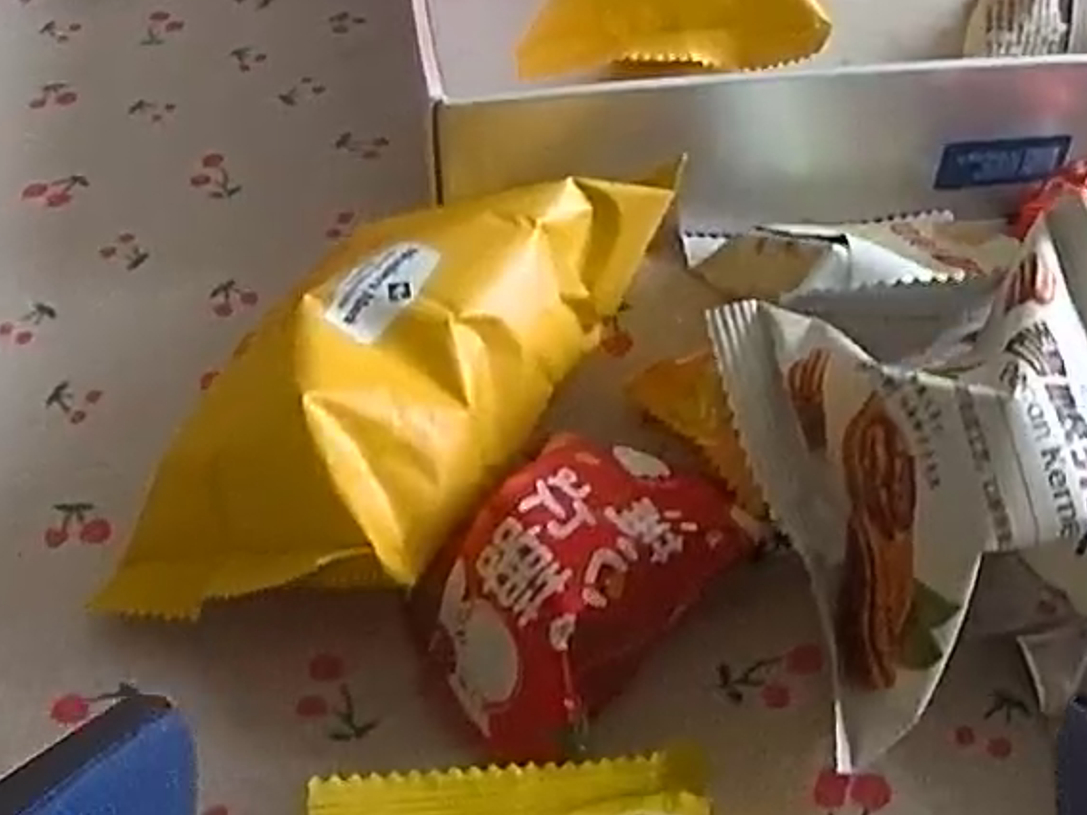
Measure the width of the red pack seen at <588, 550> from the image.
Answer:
3.5 centimetres
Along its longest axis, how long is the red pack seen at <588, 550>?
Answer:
5.4 centimetres
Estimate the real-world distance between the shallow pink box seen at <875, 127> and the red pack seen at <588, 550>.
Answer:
12.4 centimetres
